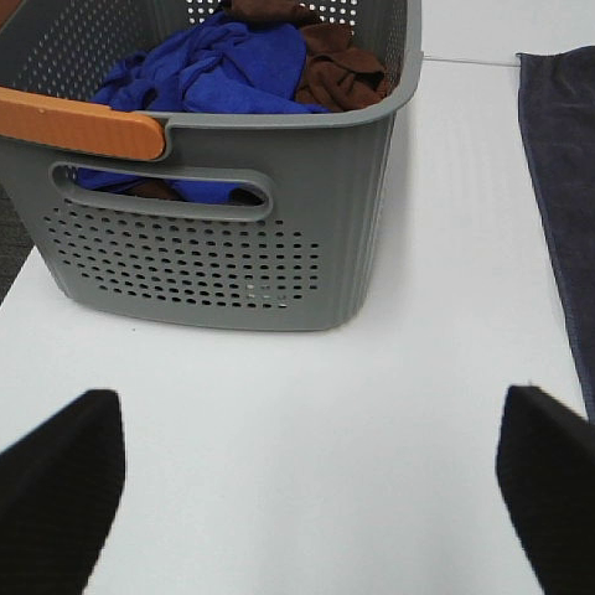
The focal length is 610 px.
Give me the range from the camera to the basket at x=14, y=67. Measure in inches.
15.9
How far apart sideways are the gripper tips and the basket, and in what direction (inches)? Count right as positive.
-7.5
